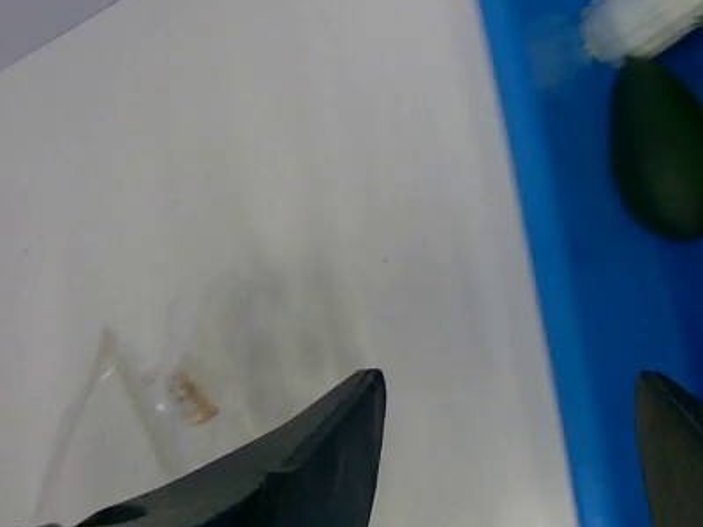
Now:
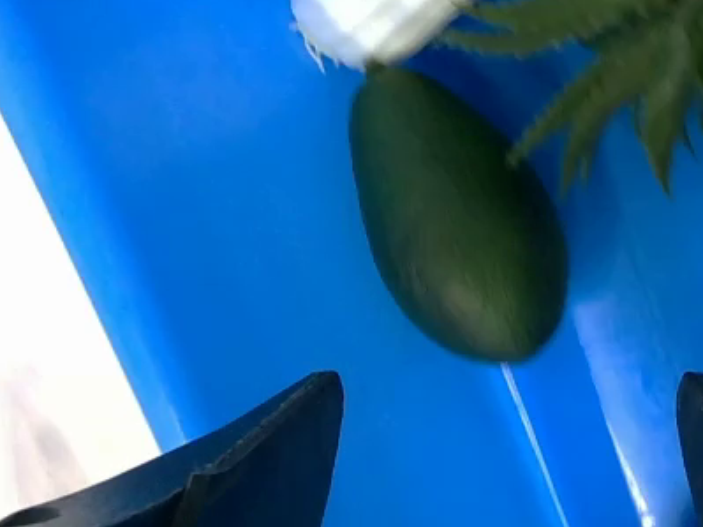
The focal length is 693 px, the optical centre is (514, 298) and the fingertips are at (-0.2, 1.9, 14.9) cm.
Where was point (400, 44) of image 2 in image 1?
[651, 46]
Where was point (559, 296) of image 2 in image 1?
out of view
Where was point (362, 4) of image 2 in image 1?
[639, 18]
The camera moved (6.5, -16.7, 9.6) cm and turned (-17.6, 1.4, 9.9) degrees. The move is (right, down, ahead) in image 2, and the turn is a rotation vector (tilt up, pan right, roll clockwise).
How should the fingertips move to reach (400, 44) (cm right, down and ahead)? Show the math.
Match in image 1: (651, 46)
Lens distortion: small
Corrected for the turn = (651, 46) rotated by (17.6, -1.4, -9.9) degrees = (583, -257)
Parallax in y = -257 - 44 = -301 px
Pixels from centre = -257 - 298 = -555 px
Depth = (focal length × move down - pixels from centre × move ahead) / parallax = (693 × (-16.7) - (-555) × 9.6) / (-301) = (-11573.1 - (-5328)) / (-301) = -6245.1 / (-301) = 20.7 cm
Right of the camera = (x - centre x) × depth / focal length = (400 - 514) × 20.7 / 693 = -3.4 cm
Down from the camera = (y - centre y) × depth / focal length = (44 - 298) × 20.7 / 693 = -7.6 cm
Offset = (right, down, depth) - fingertips = (-3.4, -7.6, 20.7) - (-0.2, 1.9, 14.9) = (-3.2, -9.5, 5.8) cm
Between the fingers? no
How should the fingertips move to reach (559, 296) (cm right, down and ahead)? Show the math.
Match in image 1: out of view, so can't triangulate
Depth by eye ≈ 21.5 cm
Right of the camera = (x - centre x) × depth / focal length = (559 - 514) × 21.5 / 693 = 1.4 cm
Down from the camera = (y - centre y) × depth / focal length = (296 - 298) × 21.5 / 693 = -0.1 cm
Offset = (right, down, depth) - fingertips = (1.4, -0.1, 21.5) - (-0.2, 1.9, 14.9) = (1.6, -2.0, 6.6) cm
Between the fingers? no
